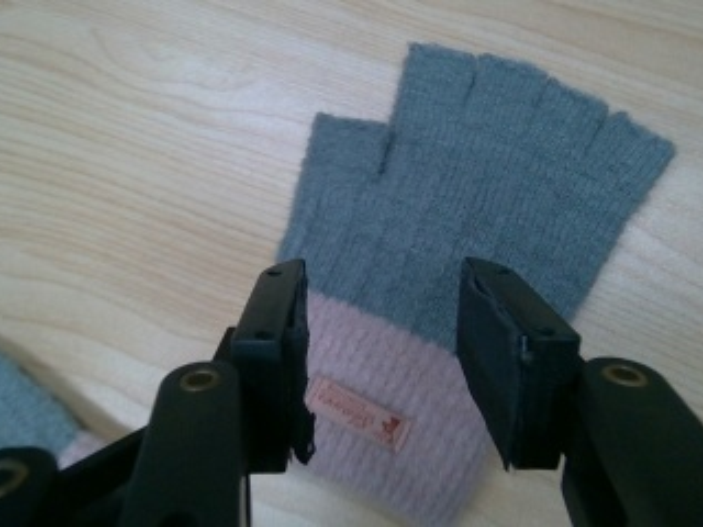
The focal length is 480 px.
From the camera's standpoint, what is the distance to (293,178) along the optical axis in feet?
0.591

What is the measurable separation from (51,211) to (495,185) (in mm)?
172

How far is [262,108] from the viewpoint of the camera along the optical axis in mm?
187

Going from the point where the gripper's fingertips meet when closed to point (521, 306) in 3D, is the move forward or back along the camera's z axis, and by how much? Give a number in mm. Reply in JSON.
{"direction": "back", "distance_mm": 33}

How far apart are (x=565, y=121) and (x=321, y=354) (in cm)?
12.0

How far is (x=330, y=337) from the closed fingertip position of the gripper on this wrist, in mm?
60

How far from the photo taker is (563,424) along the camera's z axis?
72 mm

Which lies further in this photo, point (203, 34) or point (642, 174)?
point (203, 34)

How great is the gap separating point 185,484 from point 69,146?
18.8 cm

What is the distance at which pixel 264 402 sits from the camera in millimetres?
73

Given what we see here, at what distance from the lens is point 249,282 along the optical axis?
0.573 ft

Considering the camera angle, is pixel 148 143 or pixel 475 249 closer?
pixel 475 249

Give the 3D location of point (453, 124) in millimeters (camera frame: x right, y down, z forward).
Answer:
(38, -51, 176)

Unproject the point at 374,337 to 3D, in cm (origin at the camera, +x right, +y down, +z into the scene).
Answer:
(0.8, 2.6, 16.6)

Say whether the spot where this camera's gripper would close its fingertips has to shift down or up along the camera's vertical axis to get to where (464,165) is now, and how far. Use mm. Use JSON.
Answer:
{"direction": "up", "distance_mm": 42}

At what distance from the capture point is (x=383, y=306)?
16.8cm

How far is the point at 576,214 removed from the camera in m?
0.164

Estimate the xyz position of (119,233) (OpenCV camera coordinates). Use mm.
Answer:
(-90, -11, 183)

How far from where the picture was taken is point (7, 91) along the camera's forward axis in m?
0.202

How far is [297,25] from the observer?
19.2cm

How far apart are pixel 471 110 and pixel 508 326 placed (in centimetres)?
12.2

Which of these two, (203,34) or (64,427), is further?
(203,34)

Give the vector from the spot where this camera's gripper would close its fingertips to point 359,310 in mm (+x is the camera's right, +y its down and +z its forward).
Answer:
(-4, 10, 56)

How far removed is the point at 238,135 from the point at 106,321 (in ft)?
0.285

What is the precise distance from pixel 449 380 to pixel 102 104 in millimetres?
176
